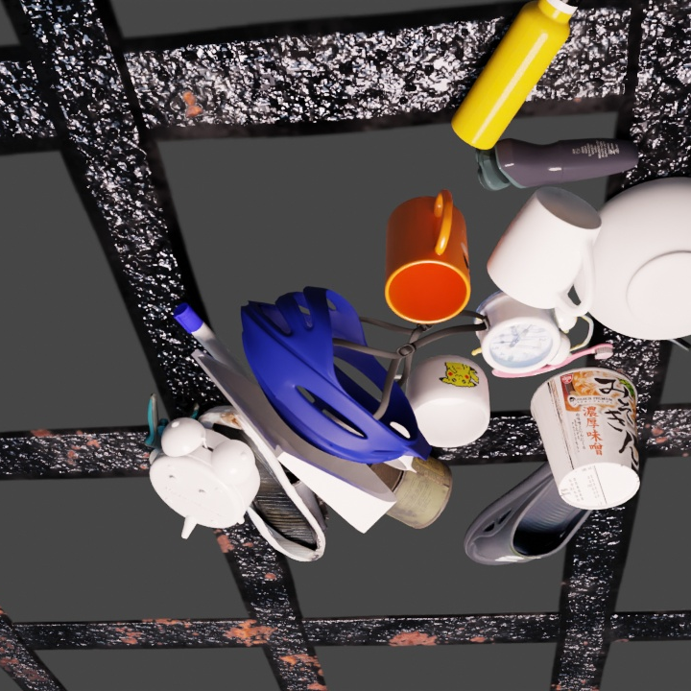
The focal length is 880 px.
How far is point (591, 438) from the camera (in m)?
0.935
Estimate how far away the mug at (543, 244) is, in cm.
81.4
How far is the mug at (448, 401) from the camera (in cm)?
99.0
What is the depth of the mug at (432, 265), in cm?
81.6
